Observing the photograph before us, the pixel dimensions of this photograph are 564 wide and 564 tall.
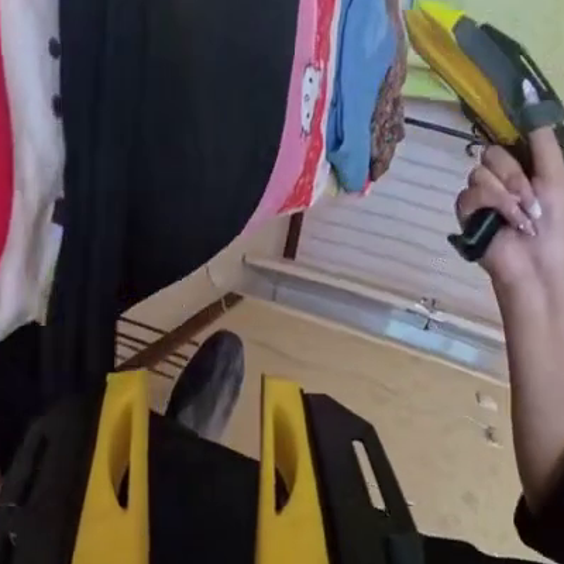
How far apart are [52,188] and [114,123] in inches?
1.54

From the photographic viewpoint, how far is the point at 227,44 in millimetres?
242

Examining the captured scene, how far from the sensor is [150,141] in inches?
7.90

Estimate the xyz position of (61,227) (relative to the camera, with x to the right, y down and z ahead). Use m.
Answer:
(-0.095, -0.028, 0.160)

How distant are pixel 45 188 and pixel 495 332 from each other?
2.564 metres

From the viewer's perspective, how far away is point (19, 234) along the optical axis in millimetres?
138

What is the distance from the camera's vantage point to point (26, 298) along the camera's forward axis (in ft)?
0.498

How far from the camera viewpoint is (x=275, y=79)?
31.7cm

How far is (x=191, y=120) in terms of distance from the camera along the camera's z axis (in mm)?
226

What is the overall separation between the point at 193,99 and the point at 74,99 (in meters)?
0.096

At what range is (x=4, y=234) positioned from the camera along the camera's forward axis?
132 mm

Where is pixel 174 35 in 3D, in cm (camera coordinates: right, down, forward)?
(-5.1, -13.7, 19.4)

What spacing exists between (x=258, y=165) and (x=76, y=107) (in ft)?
0.640

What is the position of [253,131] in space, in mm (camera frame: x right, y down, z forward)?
(-19, -116, 301)

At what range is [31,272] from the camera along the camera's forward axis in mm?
152

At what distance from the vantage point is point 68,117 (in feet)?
0.465
